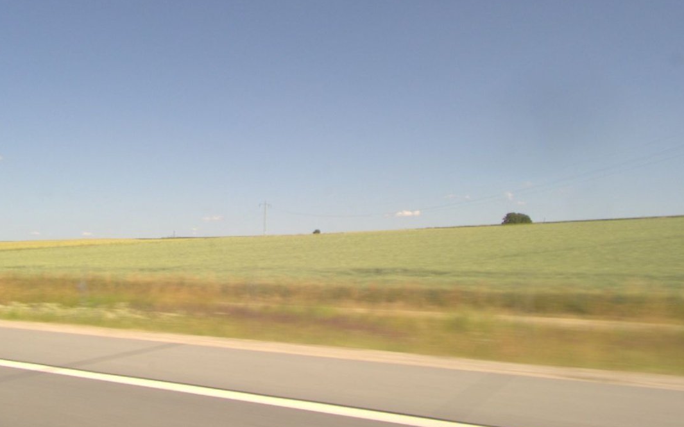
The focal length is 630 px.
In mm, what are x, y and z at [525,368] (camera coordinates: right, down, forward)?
(2300, 1892, 8193)

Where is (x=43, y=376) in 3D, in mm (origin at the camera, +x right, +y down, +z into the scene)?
(-3605, 1883, 7190)

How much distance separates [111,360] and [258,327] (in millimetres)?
3859

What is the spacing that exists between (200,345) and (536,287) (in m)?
18.7

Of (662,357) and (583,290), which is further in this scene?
(583,290)

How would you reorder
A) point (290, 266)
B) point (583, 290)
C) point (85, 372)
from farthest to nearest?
point (290, 266), point (583, 290), point (85, 372)

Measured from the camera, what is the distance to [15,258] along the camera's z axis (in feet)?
192

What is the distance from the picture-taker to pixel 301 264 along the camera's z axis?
132ft

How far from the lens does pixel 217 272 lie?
3623 centimetres

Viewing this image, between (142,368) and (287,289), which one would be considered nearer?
(142,368)

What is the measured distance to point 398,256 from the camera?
46.7 metres

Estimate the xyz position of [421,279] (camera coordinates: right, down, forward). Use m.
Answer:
(3.48, 2.89, 28.97)

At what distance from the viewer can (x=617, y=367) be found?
30.2 ft

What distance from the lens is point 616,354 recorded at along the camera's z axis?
33.6ft

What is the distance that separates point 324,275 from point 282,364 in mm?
24470

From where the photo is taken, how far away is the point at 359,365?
8165mm

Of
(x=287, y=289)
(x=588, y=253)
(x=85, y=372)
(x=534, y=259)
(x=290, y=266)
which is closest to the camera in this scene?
(x=85, y=372)

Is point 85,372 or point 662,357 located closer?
point 85,372

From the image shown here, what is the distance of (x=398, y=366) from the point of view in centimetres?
821

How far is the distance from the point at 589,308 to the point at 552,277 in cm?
764

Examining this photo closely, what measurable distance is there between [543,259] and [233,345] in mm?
34930

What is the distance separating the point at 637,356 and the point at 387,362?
11.4 feet

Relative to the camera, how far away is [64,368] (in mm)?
7757
